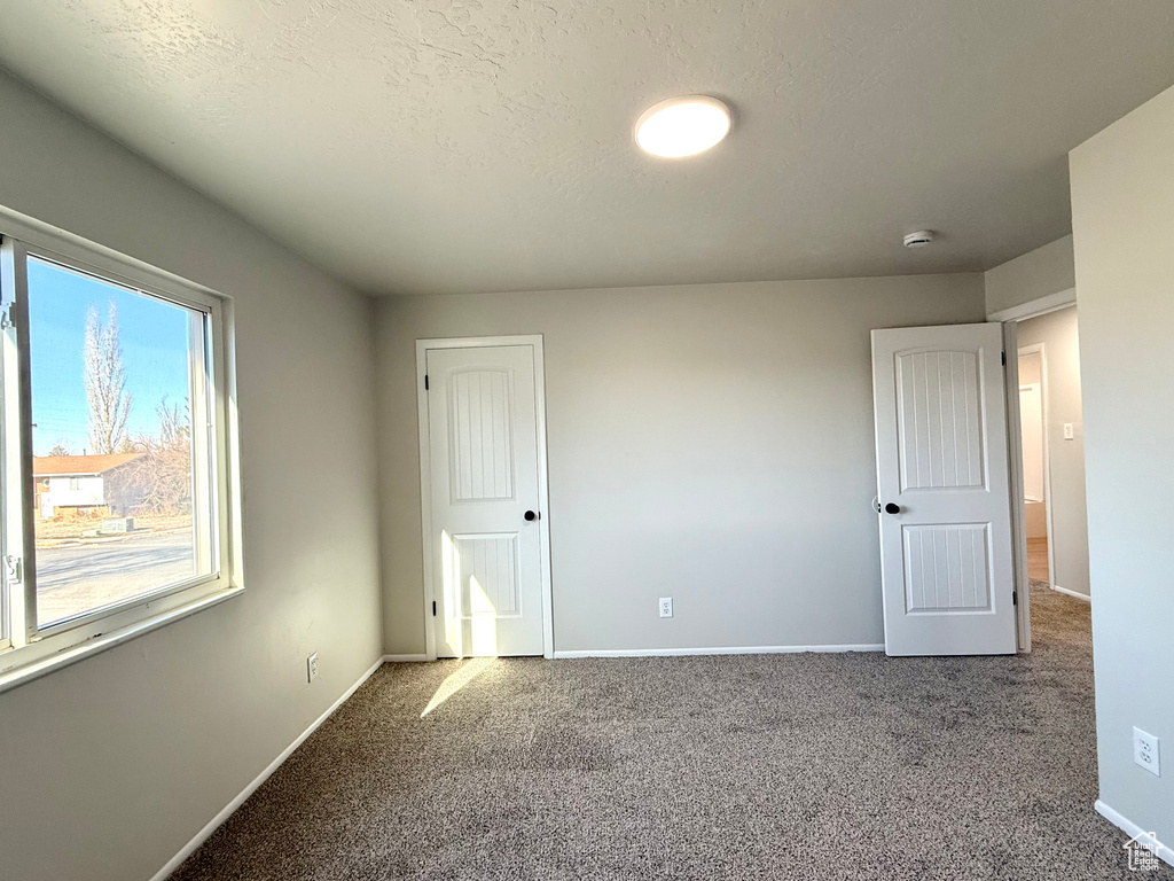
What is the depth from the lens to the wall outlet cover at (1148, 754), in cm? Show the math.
Opposite edges: (1134, 726), (1158, 776)
Physical size across the line of sight ≈ 17.7 cm
Size in pixels = √((1158 - 1134)² + (776 - 726)²) = 55 px
Focal length ≈ 560 px
Distance from the camera = focal length · physical size / size in pixels = 560 · 17.7 / 55 = 180.2 cm
